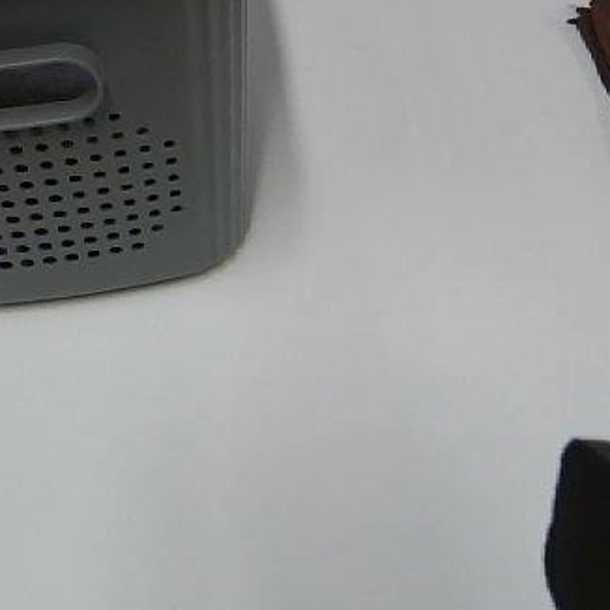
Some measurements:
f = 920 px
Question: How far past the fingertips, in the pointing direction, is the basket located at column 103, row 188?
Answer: About 271mm

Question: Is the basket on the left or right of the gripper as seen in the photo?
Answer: Left

